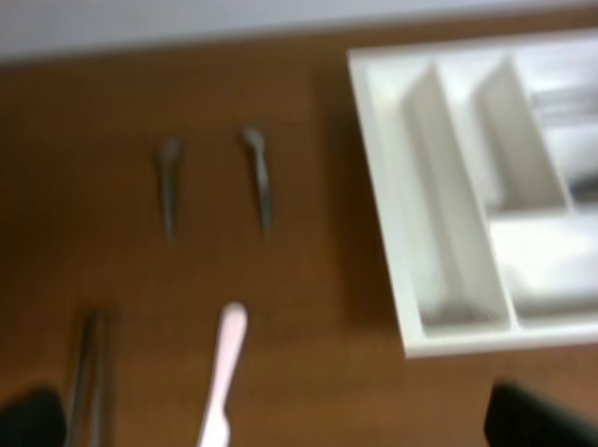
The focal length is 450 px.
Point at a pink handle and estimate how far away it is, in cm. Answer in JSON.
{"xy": [232, 325], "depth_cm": 41.9}
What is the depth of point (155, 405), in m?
0.40
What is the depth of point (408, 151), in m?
0.50
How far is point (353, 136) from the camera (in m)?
0.51
